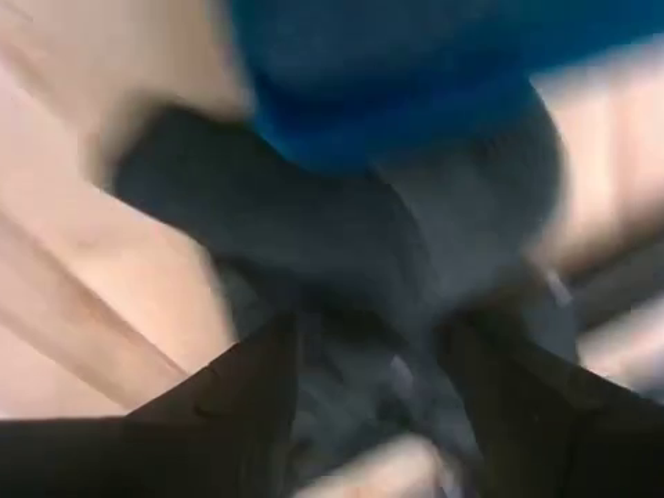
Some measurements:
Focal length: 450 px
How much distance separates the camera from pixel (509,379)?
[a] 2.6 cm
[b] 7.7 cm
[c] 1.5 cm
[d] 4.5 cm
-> [b]
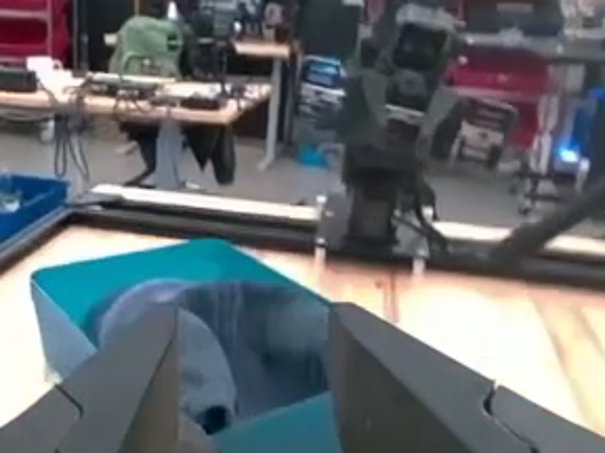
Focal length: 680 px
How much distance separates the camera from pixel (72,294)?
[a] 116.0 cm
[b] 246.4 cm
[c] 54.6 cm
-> [c]
